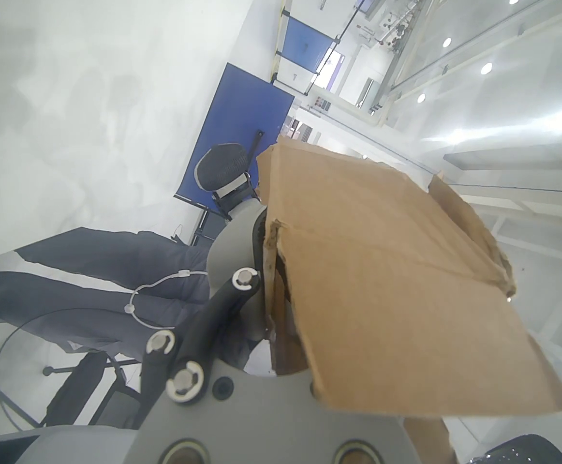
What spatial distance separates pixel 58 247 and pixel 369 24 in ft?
22.911

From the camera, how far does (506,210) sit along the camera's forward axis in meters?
4.425

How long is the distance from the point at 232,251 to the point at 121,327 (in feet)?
2.589

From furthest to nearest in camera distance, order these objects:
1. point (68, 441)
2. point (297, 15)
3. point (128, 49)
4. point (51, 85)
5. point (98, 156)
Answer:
point (297, 15), point (68, 441), point (98, 156), point (128, 49), point (51, 85)

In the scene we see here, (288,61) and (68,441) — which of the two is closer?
(68,441)

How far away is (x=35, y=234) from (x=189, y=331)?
25.1cm

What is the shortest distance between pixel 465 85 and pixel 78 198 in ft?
20.495

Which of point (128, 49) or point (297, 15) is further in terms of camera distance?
point (297, 15)

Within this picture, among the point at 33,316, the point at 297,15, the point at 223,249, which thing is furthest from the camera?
the point at 297,15

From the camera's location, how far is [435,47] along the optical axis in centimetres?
450.3

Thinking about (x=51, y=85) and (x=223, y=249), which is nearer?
(x=223, y=249)

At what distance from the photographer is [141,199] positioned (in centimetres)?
41.6

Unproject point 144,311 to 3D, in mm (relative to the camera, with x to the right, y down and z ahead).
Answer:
(-433, 253, 716)

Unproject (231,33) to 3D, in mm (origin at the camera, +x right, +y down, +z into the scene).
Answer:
(-110, -442, 488)

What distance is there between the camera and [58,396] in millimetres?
975

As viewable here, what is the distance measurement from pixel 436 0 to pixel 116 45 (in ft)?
21.511

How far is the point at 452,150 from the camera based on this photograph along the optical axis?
183.68 inches

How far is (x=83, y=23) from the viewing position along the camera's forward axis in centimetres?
16.1

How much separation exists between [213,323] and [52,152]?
9.41 inches

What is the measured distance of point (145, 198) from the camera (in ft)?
1.412

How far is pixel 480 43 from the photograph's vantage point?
3637mm

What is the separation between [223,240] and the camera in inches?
4.40

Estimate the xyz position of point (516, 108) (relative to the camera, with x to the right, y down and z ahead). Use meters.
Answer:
(3.892, -2.030, 3.528)
